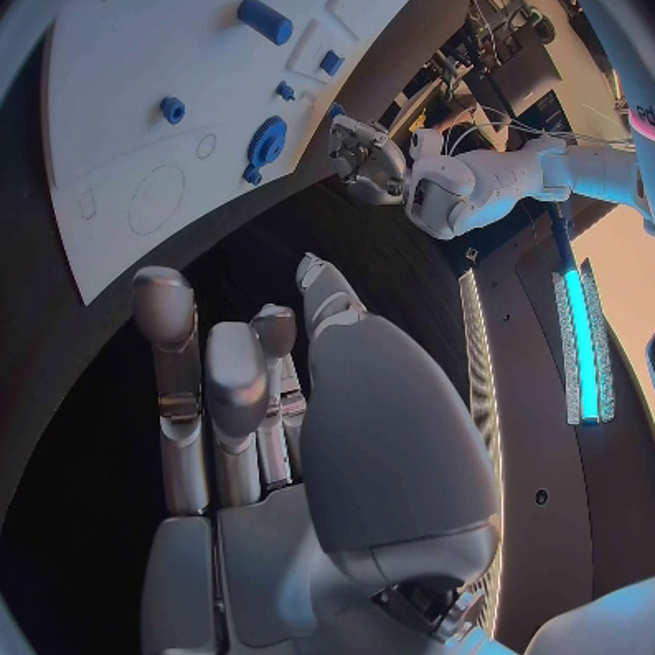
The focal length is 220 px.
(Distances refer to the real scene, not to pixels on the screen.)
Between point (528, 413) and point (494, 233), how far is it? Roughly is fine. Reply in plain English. Estimated: 1.9m.
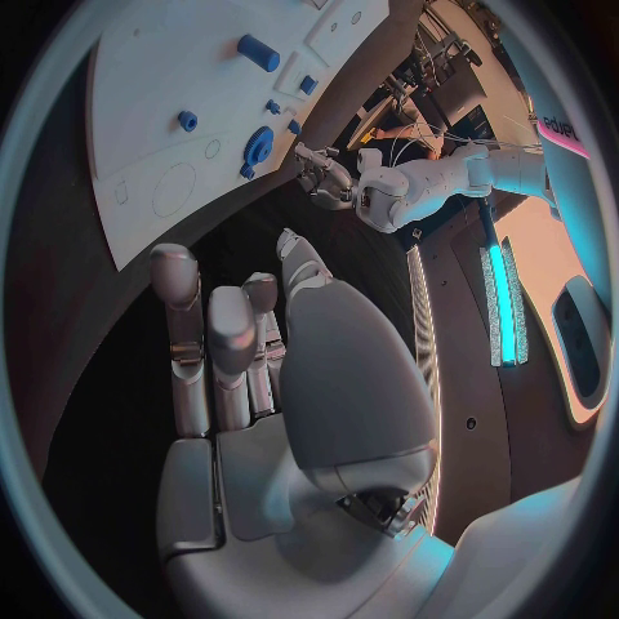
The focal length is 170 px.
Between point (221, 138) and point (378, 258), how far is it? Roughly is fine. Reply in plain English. Estimated: 1.8m.
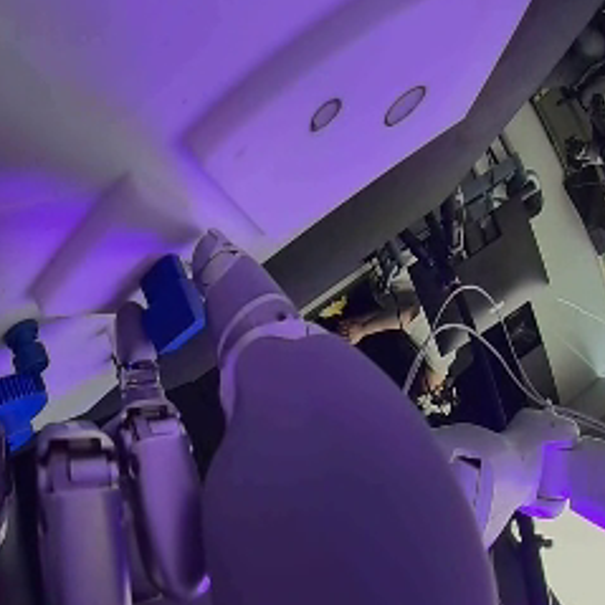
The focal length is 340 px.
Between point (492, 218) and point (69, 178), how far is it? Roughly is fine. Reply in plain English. Estimated: 1.6m.
